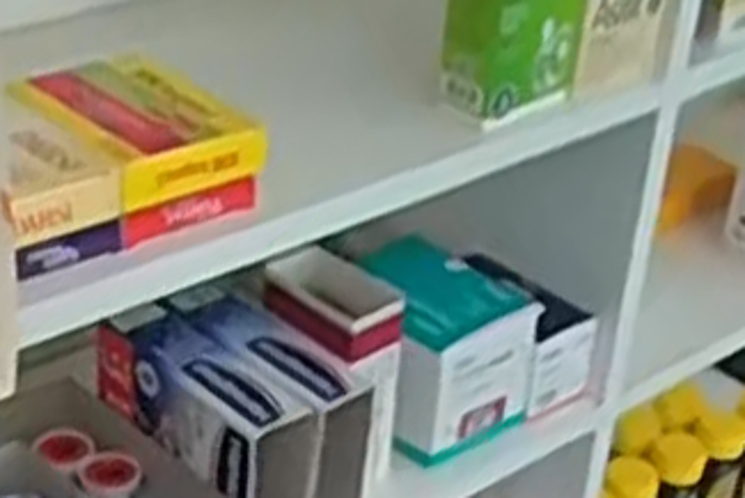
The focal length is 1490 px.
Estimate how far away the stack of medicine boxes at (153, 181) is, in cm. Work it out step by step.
Edges: (9, 160), (266, 160)
Real size ≈ 11.2 cm
Size in pixels = 266 - 9 = 257 px
Distance from the camera = focal length × real size / size in pixels = 1490 × 11.2 / 257 = 64.9 cm
